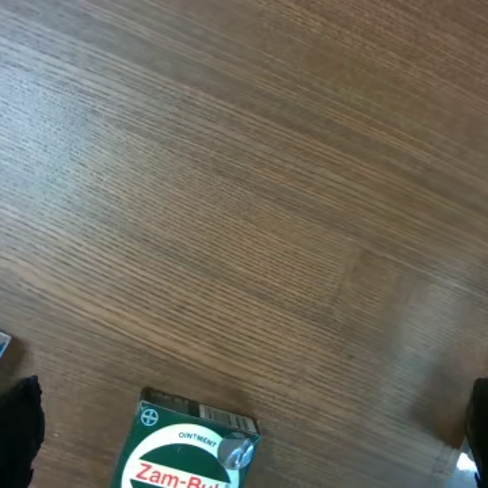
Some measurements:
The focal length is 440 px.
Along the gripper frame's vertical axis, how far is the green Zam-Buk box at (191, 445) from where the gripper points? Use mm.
Go 106 millimeters down.
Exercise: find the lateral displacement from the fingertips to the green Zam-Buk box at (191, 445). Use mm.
Best guess: 31 millimeters left.
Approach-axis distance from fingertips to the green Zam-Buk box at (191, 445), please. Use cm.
About 7.5 centimeters, forward only.
